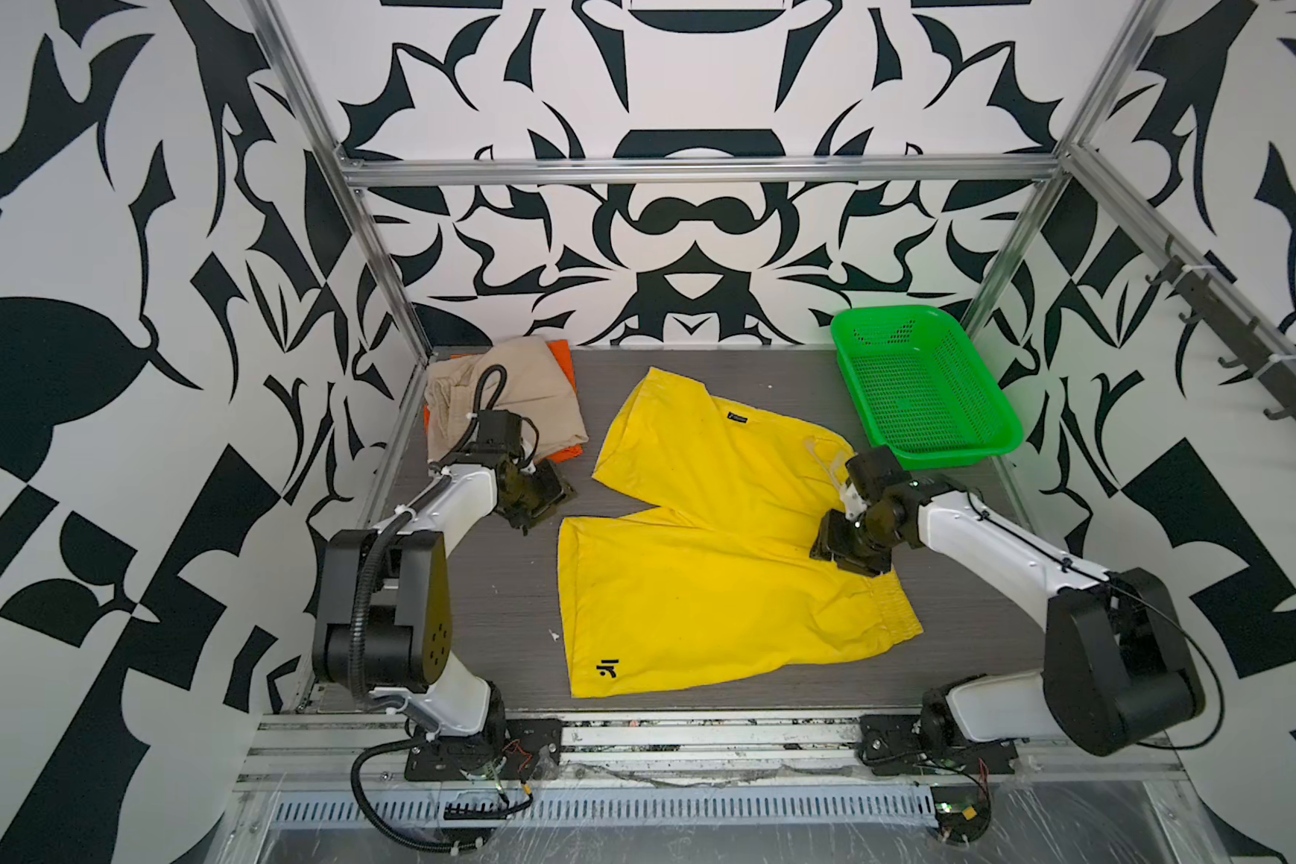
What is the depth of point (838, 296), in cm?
120.7
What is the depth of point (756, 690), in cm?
80.7
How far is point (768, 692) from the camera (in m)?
0.804
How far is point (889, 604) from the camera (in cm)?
85.8
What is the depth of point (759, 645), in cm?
81.6
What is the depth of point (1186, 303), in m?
0.708
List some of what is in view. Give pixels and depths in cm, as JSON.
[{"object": "orange shorts", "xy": [460, 357], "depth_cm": 115.6}, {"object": "green plastic basket", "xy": [925, 395], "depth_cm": 116.1}, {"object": "aluminium frame crossbar", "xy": [719, 171], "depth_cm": 95.6}, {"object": "white cable duct", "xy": [838, 802], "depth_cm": 71.8}]
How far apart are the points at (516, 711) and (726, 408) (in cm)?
63.0
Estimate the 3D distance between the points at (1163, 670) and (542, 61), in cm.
100.6
